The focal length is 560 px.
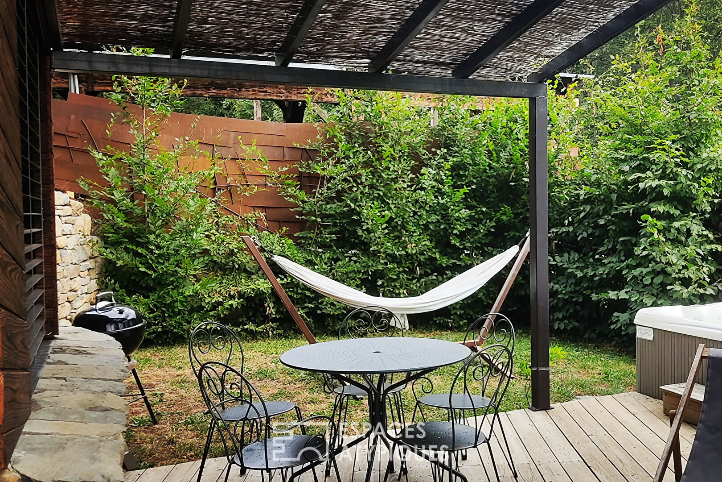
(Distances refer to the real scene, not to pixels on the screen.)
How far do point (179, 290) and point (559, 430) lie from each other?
10.5ft

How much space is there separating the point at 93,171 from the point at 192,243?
38.2 inches

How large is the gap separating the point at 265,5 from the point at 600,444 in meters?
2.42

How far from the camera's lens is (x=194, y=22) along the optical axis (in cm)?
225

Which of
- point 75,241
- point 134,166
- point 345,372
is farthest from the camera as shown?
point 134,166

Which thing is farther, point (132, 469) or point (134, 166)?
point (134, 166)

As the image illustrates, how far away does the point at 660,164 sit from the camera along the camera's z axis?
4.21 meters

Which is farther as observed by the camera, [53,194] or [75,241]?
[75,241]

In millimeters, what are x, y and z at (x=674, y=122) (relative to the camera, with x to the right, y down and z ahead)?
(2370, -897, 4246)

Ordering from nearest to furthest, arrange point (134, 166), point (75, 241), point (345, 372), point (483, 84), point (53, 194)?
point (345, 372), point (53, 194), point (483, 84), point (75, 241), point (134, 166)

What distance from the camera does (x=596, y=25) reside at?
8.66 feet

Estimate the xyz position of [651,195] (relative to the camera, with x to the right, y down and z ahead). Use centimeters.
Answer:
(222, -35, 430)

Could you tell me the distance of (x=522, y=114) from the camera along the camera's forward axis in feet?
17.7

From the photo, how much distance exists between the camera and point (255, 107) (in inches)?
301

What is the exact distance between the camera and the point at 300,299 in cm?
520

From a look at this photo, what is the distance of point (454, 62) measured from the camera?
9.30 feet

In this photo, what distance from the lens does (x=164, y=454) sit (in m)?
2.68

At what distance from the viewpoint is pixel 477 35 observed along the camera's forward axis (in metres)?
2.61

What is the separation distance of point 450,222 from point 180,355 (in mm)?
2776

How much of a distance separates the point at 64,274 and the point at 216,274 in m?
1.58

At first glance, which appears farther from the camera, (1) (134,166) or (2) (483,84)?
(1) (134,166)

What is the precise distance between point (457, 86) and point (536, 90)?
1.51 ft

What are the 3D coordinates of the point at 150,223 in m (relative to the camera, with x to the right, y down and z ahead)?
(-1.75, -0.14, 4.67)
